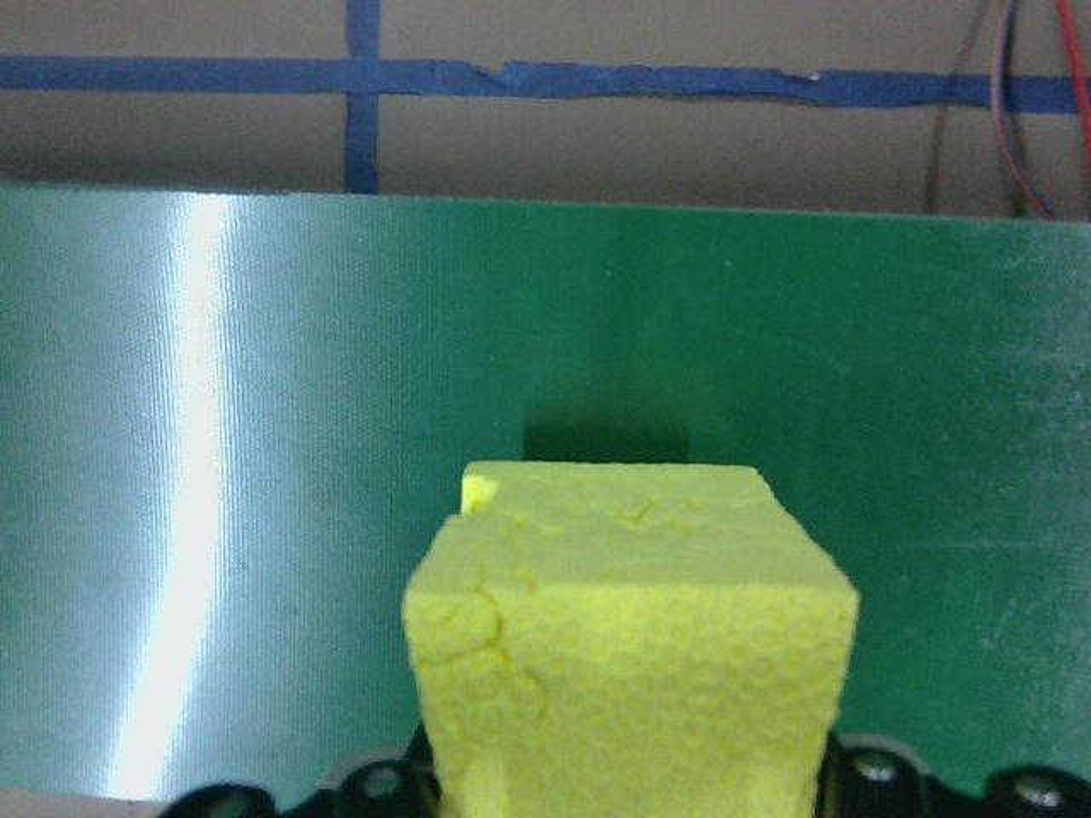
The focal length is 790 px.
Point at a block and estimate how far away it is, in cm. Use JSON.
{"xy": [631, 646], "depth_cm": 10.8}
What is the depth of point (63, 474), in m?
0.19
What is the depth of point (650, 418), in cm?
17.8
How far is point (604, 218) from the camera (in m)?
0.17
